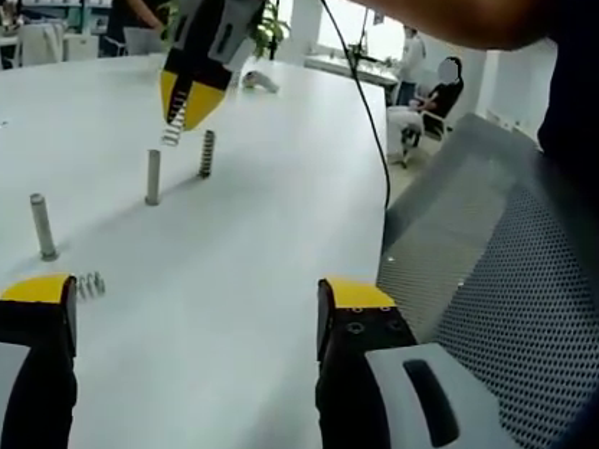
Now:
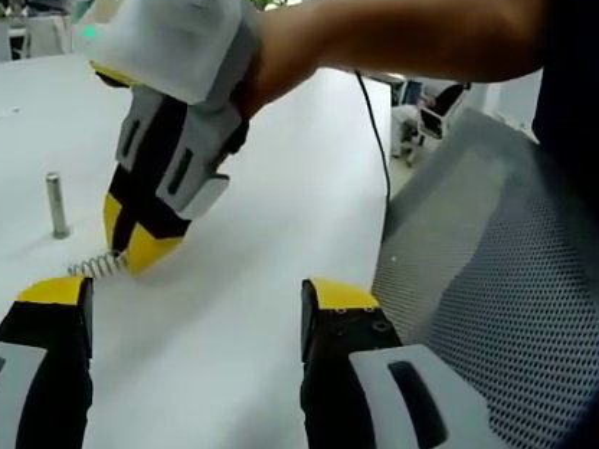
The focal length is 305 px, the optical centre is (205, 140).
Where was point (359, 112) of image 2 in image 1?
[356, 114]
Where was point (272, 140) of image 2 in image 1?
[270, 146]
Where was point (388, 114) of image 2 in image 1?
[383, 116]
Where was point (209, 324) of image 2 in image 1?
[206, 347]
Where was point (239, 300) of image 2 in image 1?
[237, 320]
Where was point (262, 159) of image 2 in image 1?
[258, 168]
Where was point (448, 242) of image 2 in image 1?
[450, 251]
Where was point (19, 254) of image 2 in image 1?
[9, 276]
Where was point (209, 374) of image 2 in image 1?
[207, 399]
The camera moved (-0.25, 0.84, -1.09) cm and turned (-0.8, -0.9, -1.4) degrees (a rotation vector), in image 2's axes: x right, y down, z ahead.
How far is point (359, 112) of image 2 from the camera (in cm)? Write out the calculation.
Same point in image 1: (356, 114)
Lens distortion: too large to triangulate
Depth by eye ~ 79.4 cm
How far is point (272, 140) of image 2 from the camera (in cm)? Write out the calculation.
Same point in image 1: (270, 146)
Lens distortion: small
Without the rotation = (270, 146) rotated by (0.8, 0.9, 1.4) degrees = (275, 143)
Disparity in x = 275 - 272 = 3 px, too small to triangulate
Depth by eye ~ 50.3 cm
